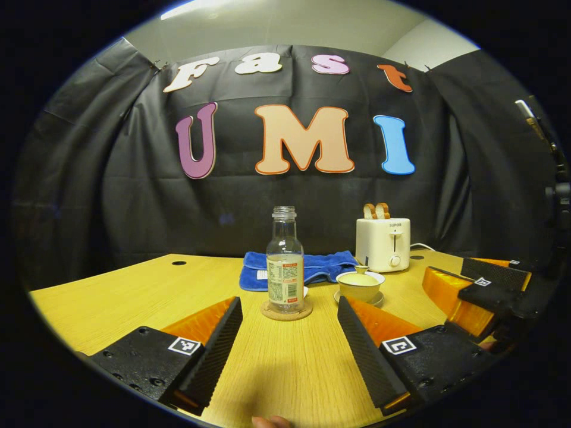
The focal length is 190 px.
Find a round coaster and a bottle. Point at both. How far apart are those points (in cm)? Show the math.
Round coaster: pixel (284, 317), depth ~ 26.4 cm
Bottle: pixel (284, 247), depth ~ 27.4 cm
Difference across the image ~ 12.9 cm
Depth difference = 27.4 - 26.4 = 1.0 cm
Distance = sqrt(difference across the image**2 + depth difference**2) = sqrt(12.9**2 + 1.0**2) = 12.9 cm
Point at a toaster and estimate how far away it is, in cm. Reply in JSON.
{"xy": [382, 251], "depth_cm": 44.0}
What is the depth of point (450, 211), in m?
0.62
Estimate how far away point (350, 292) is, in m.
0.27
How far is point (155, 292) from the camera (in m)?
0.31
